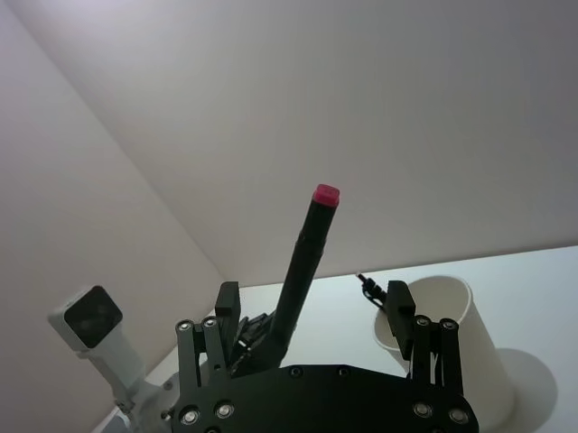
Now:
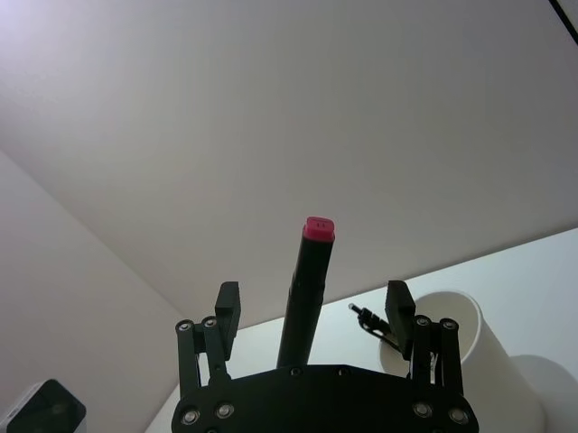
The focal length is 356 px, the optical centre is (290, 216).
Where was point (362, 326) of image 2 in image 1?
[364, 293]
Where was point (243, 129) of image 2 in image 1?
[289, 96]
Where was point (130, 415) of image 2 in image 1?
[152, 340]
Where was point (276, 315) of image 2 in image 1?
hidden
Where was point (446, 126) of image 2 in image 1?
[484, 122]
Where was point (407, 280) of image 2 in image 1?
[422, 265]
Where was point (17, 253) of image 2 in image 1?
[74, 181]
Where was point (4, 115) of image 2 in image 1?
[77, 52]
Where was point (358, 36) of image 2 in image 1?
[413, 20]
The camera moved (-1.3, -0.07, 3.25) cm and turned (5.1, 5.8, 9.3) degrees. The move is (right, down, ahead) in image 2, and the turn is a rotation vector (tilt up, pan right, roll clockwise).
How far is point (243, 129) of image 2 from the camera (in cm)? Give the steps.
Same point in image 1: (289, 96)
Lens distortion: small
With the camera's turn undone = (289, 96) rotated by (-5.1, -5.8, -9.3) degrees = (237, 134)
Shift in x = 237 - 243 = -6 px, too small to triangulate
Depth ≈ 51.2 cm
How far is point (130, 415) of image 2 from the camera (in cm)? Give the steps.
Same point in image 1: (152, 340)
Lens distortion: small
With the camera's turn undone = (152, 340) rotated by (-5.1, -5.8, -9.3) degrees = (129, 409)
Shift in y = 409 - 415 = -6 px, too small to triangulate
Depth ≈ 82.7 cm
